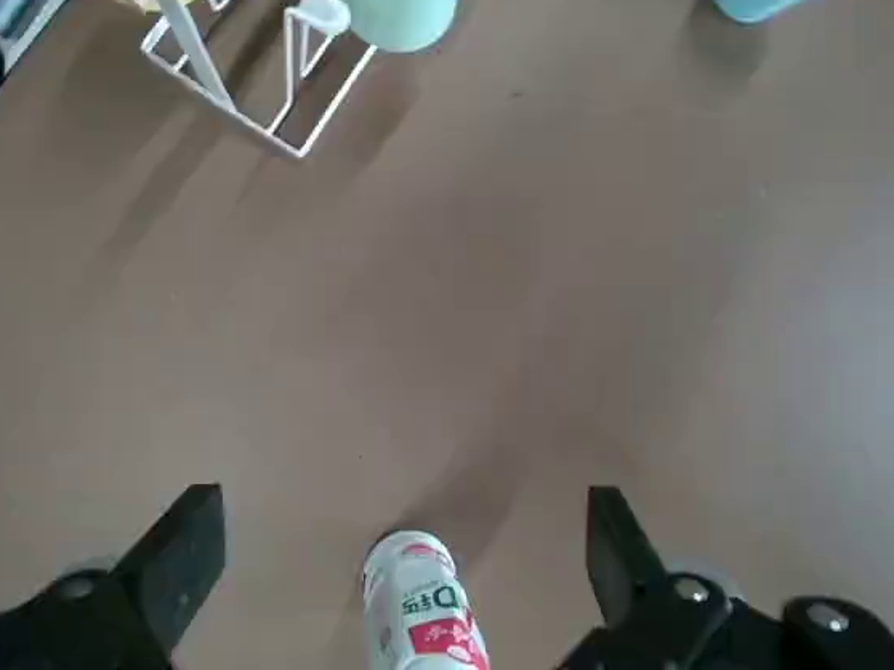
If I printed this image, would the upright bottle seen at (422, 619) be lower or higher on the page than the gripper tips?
Lower.
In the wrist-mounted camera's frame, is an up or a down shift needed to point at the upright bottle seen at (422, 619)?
Down.
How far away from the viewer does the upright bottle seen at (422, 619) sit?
Roughly 332 mm.
